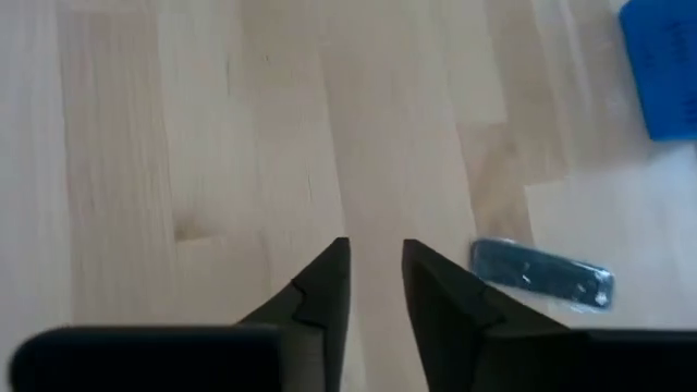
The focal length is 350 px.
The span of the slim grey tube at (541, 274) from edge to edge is 3.0 cm.
